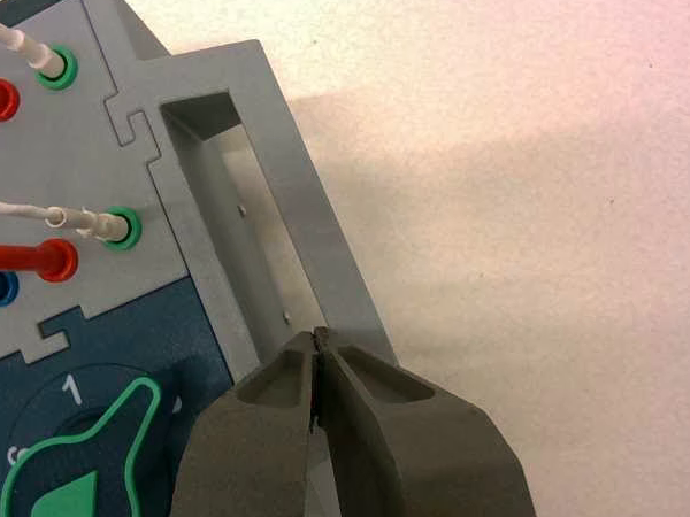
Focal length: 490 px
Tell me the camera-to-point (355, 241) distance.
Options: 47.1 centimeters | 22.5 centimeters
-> 22.5 centimeters
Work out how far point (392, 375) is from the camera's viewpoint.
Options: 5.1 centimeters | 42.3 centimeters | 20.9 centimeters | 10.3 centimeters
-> 10.3 centimeters
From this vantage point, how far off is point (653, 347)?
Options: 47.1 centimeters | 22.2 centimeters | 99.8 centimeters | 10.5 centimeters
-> 22.2 centimeters
